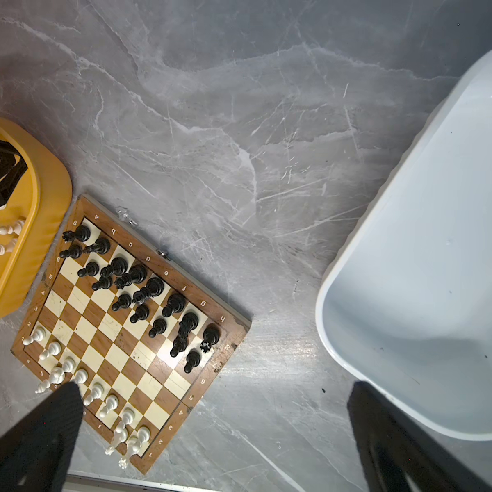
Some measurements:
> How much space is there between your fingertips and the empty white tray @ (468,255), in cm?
About 26.9 centimeters.
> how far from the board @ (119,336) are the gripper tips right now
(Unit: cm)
That's about 26.9 centimeters.
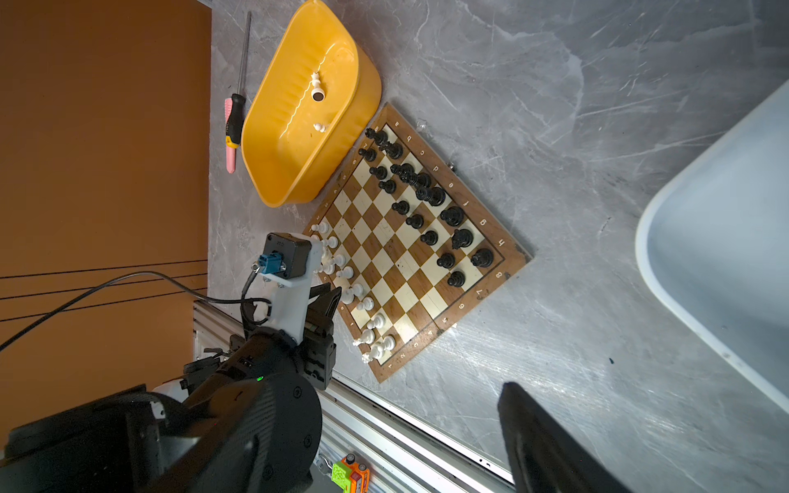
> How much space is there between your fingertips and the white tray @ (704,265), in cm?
About 25.7 centimeters.
